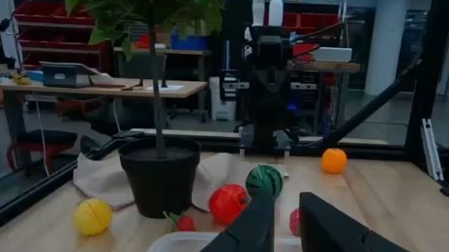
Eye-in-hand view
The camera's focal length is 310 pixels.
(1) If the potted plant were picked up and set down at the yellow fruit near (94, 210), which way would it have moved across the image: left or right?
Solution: left
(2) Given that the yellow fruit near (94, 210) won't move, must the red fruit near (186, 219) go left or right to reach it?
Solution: left
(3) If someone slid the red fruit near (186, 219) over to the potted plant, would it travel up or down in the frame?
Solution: up
